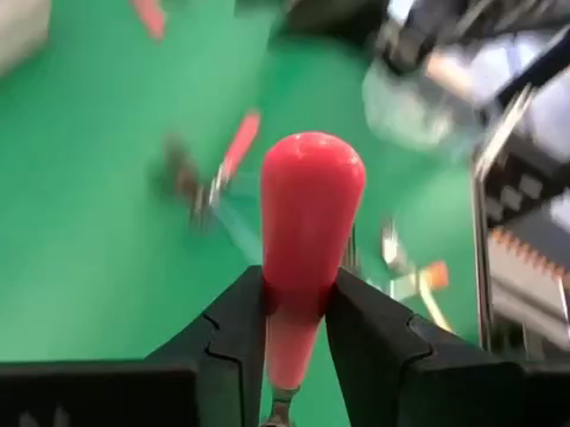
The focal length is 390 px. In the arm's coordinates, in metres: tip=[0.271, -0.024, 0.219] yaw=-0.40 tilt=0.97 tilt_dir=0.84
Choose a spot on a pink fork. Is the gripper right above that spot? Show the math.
Pink fork: at (304, 225)
Where the gripper would land: (147, 384)
Offset right in the picture ≈ -0.017 m (as if seen from straight overhead; perspective puts the point's pixel right of the landing spot)
Offset up in the picture ≈ -0.002 m
Picture right, in the arm's axes = (cos(yaw), sin(yaw)) = (cos(-0.40), sin(-0.40)) = (0.921, -0.389)
Picture up, in the arm's axes = (-sin(yaw), cos(yaw)) = (0.389, 0.921)
Move = offset right × picture right + offset up × picture up = -0.017 × (0.921, -0.389) + (-0.002) × (0.389, 0.921) = (-0.016, 0.005) m
Target = tip + move = (0.271, -0.024) + (-0.016, 0.005) = (0.255, -0.019) m
Distance to move = √((-0.016)² + 0.005²) = 0.017 m
Lined up (within 0.02 m)? 0.017 < 0.02, so yes
